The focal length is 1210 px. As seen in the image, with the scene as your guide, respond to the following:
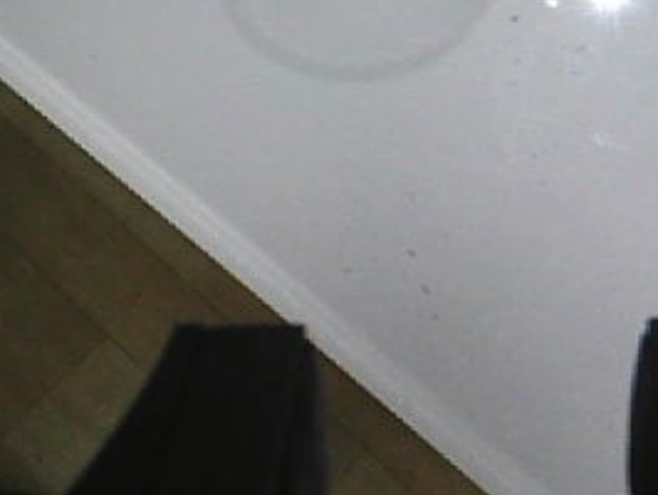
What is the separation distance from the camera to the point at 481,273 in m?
0.35

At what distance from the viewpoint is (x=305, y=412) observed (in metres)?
0.11

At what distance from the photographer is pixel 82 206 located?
119.7cm

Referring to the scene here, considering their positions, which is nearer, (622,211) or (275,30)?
(622,211)

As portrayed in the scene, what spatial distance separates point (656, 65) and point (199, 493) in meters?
0.31

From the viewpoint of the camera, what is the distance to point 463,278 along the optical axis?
0.35 meters

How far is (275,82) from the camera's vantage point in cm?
37.8

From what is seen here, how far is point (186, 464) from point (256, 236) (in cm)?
26.5

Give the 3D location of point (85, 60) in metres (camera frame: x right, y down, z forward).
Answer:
(-0.075, -0.058, 0.383)

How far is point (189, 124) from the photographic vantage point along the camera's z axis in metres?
0.37

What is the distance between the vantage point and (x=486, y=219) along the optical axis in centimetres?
35.9

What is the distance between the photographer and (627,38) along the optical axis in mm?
378

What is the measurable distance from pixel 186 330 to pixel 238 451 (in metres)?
0.02

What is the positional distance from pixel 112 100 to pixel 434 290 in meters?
0.12

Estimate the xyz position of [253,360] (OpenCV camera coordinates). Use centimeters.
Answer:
(-0.6, 0.9, 10.8)

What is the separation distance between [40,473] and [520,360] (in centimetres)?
83.9

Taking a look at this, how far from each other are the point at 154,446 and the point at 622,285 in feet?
0.89

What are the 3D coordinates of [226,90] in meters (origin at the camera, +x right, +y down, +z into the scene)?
(-0.032, -0.048, 0.378)

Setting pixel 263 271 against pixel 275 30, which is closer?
pixel 263 271

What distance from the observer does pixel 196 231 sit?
1.186ft
